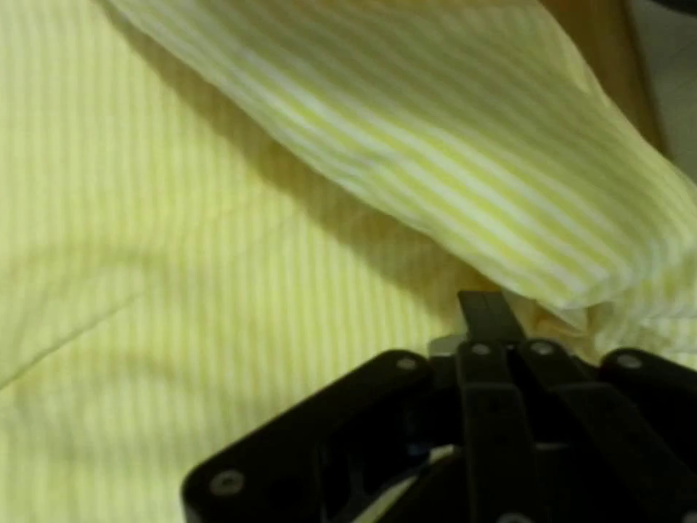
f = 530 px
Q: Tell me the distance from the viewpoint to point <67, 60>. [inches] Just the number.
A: 12.2
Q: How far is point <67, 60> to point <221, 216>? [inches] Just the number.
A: 4.8
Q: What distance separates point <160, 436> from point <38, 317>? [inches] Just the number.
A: 3.4
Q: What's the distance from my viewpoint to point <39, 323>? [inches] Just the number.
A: 11.2
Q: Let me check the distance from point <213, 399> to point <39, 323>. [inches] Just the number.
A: 3.8
